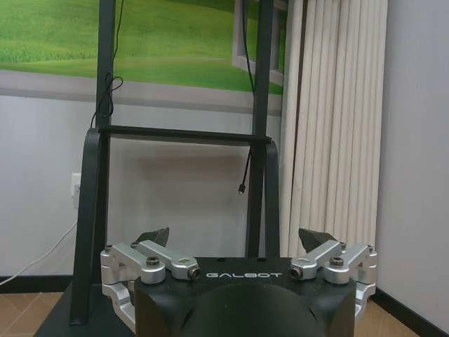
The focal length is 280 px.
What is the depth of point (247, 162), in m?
0.97
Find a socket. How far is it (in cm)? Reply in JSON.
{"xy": [74, 186], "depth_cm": 96.1}
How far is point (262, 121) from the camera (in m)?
0.95
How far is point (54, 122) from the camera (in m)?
0.94
